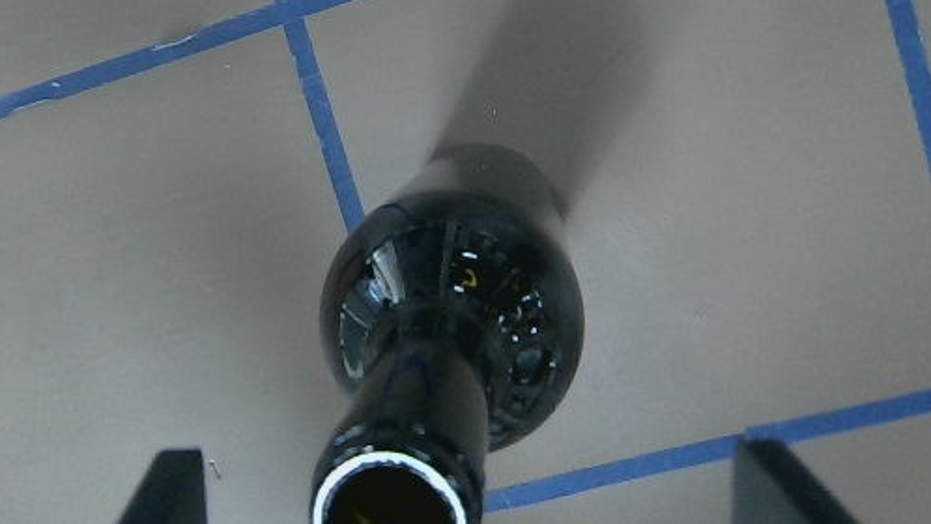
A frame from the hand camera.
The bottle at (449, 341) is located 5.1 cm from the end effector's fingertips.
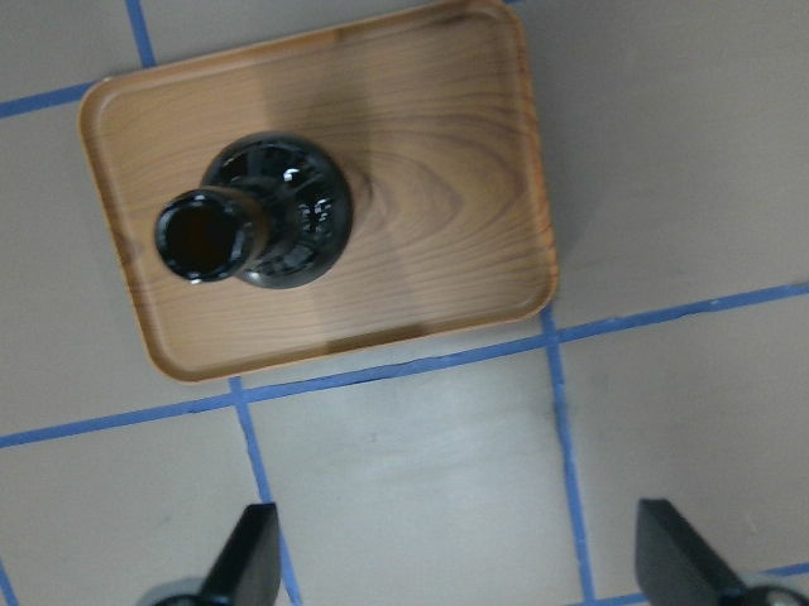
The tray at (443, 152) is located 30.6 cm from the end effector's fingertips.
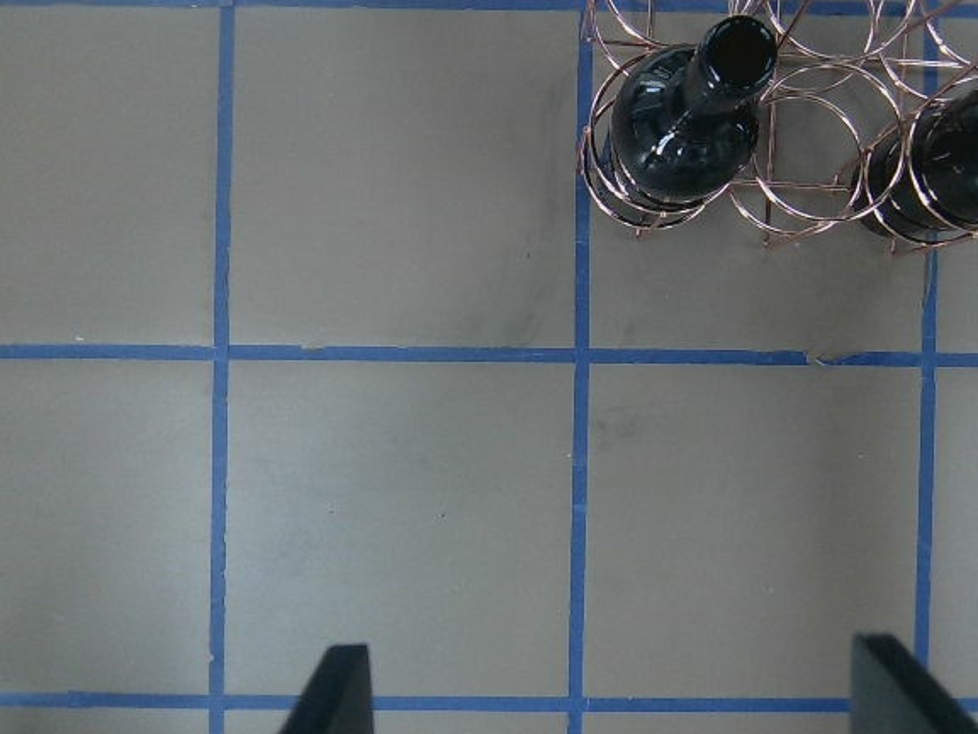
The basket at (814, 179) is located 44.8 cm from the end effector's fingertips.
